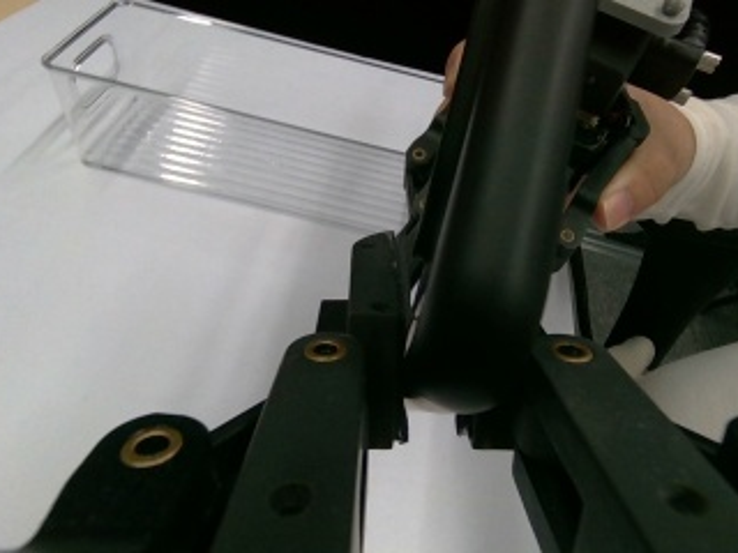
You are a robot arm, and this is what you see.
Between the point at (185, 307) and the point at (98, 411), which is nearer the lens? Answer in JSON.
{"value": "point at (98, 411)"}

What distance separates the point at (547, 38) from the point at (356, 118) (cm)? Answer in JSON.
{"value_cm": 38.7}

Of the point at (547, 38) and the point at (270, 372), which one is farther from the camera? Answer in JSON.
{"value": "point at (270, 372)"}

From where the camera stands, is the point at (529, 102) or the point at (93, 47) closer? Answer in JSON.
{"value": "point at (529, 102)"}

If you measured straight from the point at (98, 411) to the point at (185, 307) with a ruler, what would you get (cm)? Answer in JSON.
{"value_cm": 7.1}

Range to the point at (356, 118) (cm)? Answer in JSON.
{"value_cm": 44.0}

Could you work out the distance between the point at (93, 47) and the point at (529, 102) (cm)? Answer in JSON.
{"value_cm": 35.8}

